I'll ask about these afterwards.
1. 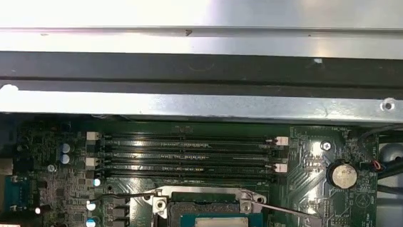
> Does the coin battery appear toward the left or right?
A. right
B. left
A
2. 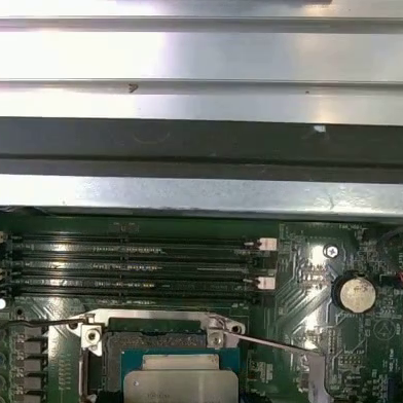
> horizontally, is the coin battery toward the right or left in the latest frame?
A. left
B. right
B
